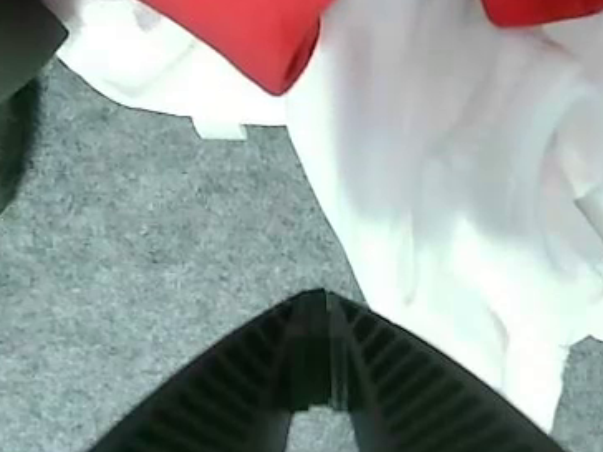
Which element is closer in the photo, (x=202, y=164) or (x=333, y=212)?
(x=333, y=212)

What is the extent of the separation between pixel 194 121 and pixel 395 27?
0.09 metres

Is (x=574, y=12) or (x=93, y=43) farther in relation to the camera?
(x=93, y=43)

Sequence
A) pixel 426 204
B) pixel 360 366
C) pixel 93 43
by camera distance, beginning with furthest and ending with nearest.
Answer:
1. pixel 93 43
2. pixel 426 204
3. pixel 360 366

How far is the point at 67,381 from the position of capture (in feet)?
0.86

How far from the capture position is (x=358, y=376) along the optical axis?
0.11m

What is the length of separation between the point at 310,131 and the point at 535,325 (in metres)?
0.06

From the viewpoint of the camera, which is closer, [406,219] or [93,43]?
[406,219]

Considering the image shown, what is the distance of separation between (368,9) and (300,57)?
17 millimetres

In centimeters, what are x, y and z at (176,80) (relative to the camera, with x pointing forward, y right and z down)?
(19.7, -3.2, -3.8)

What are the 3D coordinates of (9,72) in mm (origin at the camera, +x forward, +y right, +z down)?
(178, -67, -36)

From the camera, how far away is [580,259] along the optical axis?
15.1cm

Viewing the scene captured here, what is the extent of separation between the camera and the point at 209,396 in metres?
0.10

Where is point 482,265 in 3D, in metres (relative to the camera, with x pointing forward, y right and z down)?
(0.137, 0.034, 0.007)

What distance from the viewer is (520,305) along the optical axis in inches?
5.71

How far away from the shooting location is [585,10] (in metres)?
0.12

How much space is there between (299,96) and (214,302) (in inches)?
4.45

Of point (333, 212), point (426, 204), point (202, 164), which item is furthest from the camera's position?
point (202, 164)

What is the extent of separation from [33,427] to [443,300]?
0.592 ft

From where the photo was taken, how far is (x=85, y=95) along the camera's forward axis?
0.762 feet

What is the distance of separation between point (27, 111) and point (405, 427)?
0.18m

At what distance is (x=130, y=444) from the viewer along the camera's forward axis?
0.10 meters

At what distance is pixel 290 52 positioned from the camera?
11.7cm
